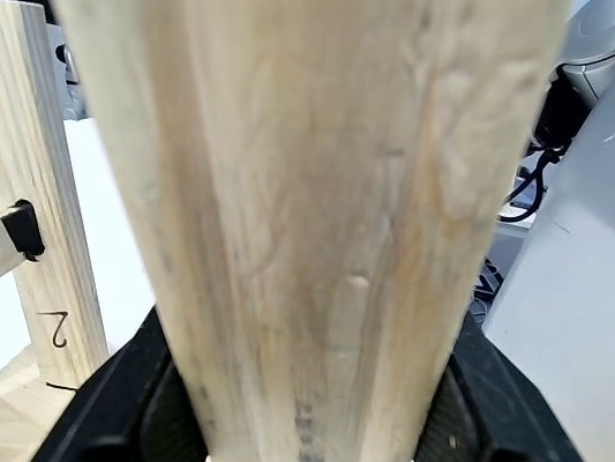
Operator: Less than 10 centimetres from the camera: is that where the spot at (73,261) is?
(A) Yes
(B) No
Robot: (B) No
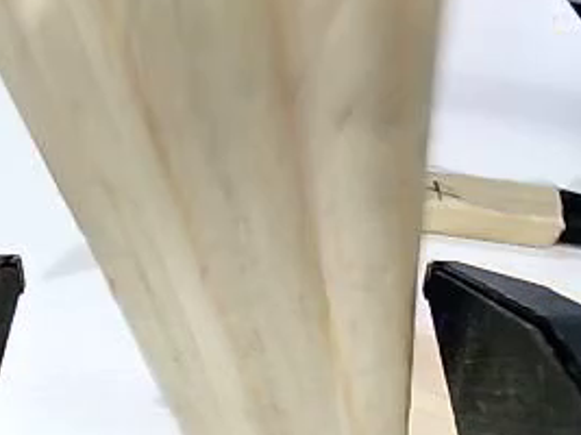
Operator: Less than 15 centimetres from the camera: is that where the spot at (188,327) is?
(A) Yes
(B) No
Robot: (A) Yes
